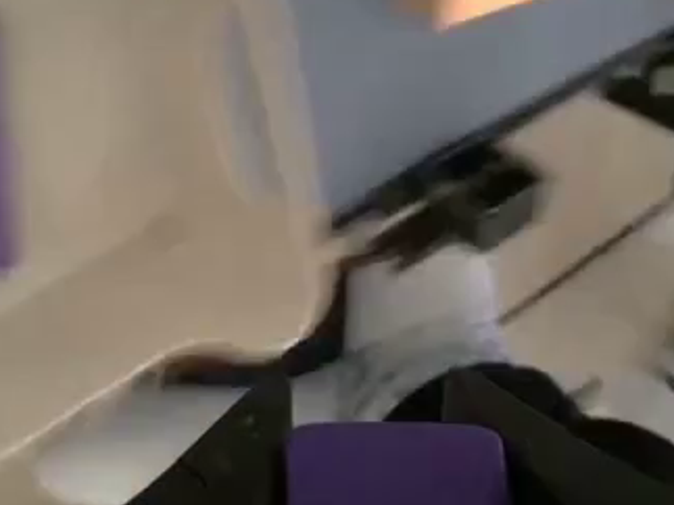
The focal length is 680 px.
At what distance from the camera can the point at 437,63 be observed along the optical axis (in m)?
0.313

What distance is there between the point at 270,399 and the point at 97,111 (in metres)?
0.164

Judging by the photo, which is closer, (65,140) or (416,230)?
(65,140)

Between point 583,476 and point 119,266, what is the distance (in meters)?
0.215

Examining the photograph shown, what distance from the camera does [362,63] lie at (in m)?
0.284

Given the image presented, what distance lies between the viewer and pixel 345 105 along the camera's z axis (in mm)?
291

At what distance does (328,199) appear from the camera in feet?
1.038

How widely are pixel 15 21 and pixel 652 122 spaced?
2.215 feet

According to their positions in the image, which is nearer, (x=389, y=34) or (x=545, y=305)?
(x=389, y=34)

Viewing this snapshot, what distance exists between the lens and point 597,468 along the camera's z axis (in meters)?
0.070

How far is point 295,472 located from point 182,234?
21.0 centimetres

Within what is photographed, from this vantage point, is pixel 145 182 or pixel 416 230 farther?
pixel 416 230

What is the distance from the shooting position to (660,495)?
6.5 cm

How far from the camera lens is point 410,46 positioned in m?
0.296

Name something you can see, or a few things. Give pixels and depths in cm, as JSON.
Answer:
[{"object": "purple block", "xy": [393, 499], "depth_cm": 7.3}]

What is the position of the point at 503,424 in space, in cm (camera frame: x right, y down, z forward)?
(2.0, 2.1, 8.1)

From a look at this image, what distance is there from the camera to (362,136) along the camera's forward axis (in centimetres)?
30.7

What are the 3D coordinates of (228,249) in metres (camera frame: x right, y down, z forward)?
(-0.038, -0.001, 0.235)
